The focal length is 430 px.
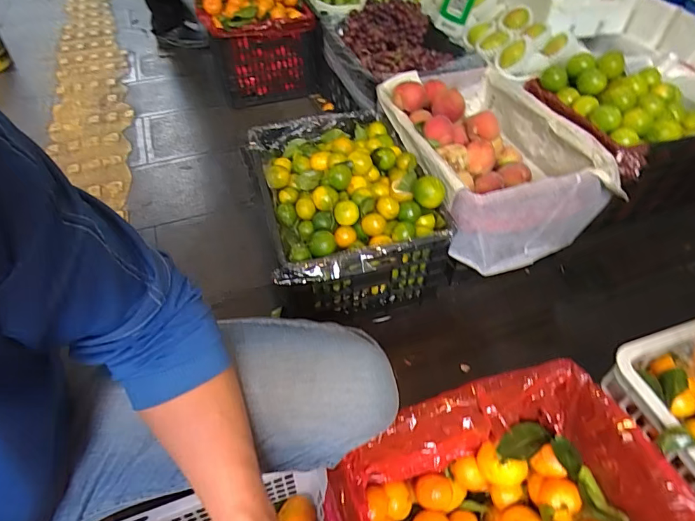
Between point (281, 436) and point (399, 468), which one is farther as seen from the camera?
point (399, 468)

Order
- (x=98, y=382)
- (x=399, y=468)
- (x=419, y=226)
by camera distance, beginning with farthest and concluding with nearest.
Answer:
(x=419, y=226)
(x=399, y=468)
(x=98, y=382)

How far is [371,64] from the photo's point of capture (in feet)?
3.83

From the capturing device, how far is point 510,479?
593 millimetres

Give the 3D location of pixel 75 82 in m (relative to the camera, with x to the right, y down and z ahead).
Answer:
(-0.977, -0.642, 1.576)

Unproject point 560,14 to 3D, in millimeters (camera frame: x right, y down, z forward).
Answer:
(600, -692, 1199)

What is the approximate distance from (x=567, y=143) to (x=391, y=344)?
599 mm

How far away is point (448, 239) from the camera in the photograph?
0.81 m

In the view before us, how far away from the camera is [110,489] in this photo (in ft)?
1.47

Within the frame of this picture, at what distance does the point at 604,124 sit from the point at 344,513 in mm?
958

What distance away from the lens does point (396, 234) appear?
82.4cm

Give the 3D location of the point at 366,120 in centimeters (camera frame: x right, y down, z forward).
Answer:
(5.1, -36.4, 111.8)

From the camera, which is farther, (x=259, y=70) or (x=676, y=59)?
(x=259, y=70)

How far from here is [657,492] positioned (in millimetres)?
472

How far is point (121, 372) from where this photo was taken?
1.214 ft

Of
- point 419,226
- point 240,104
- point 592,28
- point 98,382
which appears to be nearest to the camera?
point 98,382

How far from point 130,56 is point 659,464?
191.9cm

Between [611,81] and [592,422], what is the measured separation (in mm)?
871

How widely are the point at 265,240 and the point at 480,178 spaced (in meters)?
0.54

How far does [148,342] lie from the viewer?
1.182 feet

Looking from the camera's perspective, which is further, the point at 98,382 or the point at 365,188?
the point at 365,188

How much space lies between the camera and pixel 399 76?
108.4 centimetres

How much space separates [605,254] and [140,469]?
109.5cm
